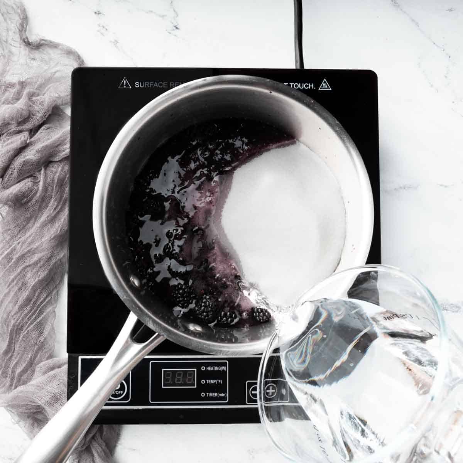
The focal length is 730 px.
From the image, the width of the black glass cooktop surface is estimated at 0.289m.
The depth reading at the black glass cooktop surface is 0.668m.
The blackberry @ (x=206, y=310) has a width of 0.020m.
